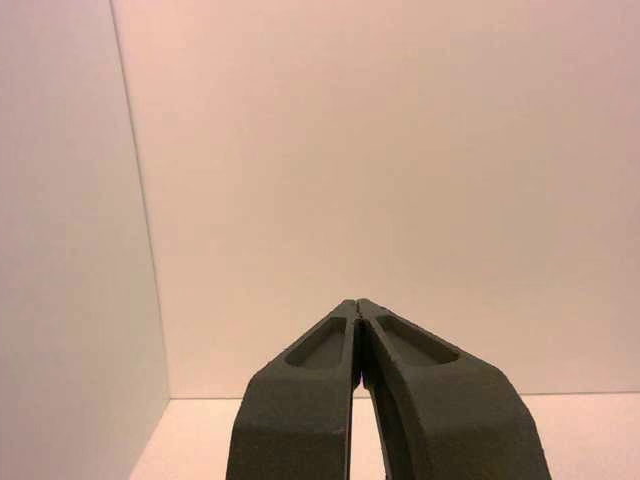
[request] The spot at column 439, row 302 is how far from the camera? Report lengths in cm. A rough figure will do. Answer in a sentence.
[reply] From where the picture was taken, the spot at column 439, row 302 is about 63 centimetres away.
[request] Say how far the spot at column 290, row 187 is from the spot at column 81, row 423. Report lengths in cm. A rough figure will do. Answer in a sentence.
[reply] distance from the spot at column 290, row 187 to the spot at column 81, row 423 is roughly 37 centimetres
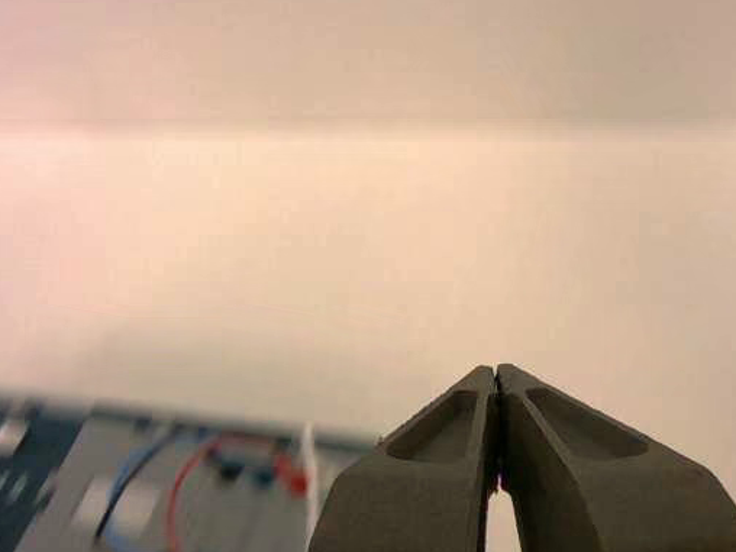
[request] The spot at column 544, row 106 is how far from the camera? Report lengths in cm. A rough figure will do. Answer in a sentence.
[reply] From where the picture was taken, the spot at column 544, row 106 is about 58 centimetres away.
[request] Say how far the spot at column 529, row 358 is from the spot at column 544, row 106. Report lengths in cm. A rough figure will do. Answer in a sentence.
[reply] distance from the spot at column 529, row 358 to the spot at column 544, row 106 is roughly 26 centimetres
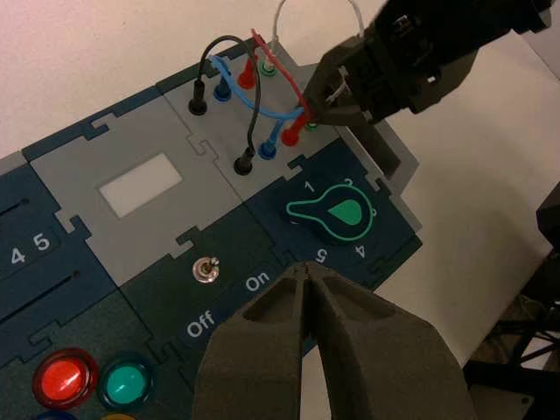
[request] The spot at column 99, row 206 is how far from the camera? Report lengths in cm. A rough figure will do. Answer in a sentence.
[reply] From where the picture was taken, the spot at column 99, row 206 is about 24 centimetres away.
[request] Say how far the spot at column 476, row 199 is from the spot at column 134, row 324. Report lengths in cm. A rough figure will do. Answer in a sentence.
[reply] distance from the spot at column 476, row 199 to the spot at column 134, row 324 is roughly 38 centimetres
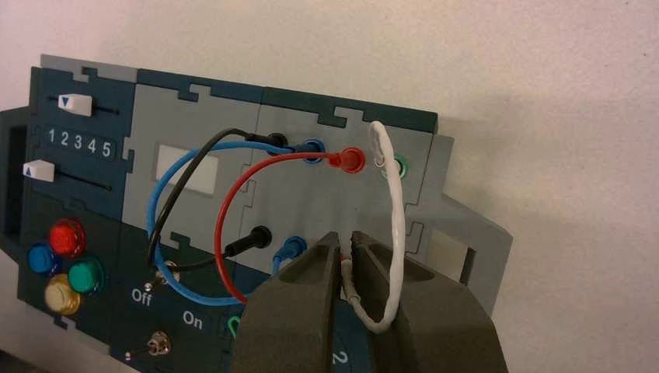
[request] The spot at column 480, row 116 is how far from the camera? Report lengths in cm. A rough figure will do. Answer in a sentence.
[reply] From where the picture was taken, the spot at column 480, row 116 is about 22 centimetres away.
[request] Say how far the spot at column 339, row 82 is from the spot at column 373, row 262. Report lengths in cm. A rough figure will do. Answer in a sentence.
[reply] distance from the spot at column 339, row 82 to the spot at column 373, row 262 is roughly 18 centimetres
